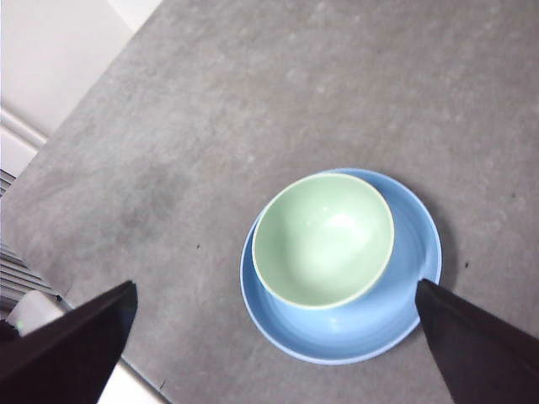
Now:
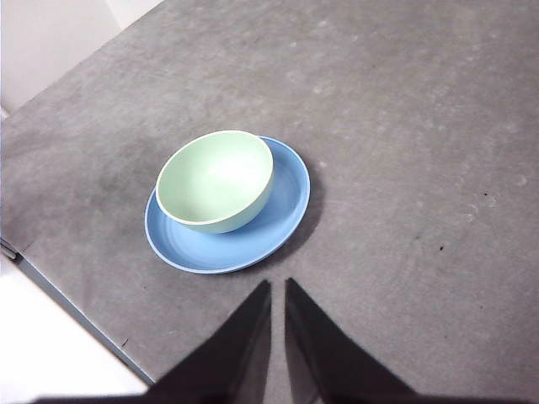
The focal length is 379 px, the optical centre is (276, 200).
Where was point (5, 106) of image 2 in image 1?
[39, 130]
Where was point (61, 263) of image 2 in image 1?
hidden
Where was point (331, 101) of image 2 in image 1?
[336, 100]
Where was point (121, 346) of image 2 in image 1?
[160, 388]
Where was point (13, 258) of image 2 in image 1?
[56, 301]
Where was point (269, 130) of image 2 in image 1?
[275, 142]
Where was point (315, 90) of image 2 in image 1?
[318, 89]
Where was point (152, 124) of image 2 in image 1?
[163, 149]
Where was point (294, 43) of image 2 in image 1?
[293, 35]
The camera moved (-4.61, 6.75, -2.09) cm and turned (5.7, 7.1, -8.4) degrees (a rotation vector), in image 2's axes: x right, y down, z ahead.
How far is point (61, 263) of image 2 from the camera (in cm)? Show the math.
Match in image 1: hidden, so can't triangulate
Depth ~ 46.8 cm
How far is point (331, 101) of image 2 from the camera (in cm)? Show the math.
Match in image 1: (336, 100)
Lens distortion: small
Corrected for the turn = (336, 100) rotated by (-5.7, -7.1, 8.4) degrees = (299, 146)
Disparity in y = 146 - 101 = 45 px
Pixels from centre = 146 - 200 = -54 px
Depth = (focal length * move down - pixels from centre * move ahead) / disparity = (379 * 6.75 - (-54) * (-2.09)) / 45 = (2558.25 - 112.86) / 45 = 2445.39 / 45 = 54.3 cm
